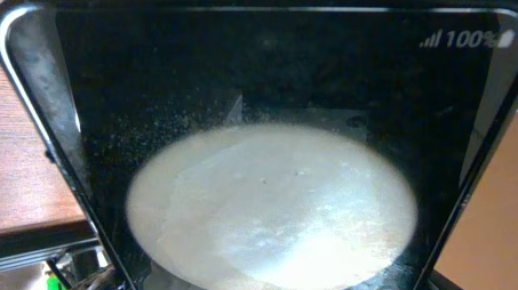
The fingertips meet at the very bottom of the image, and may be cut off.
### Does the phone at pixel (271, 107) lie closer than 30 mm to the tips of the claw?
no

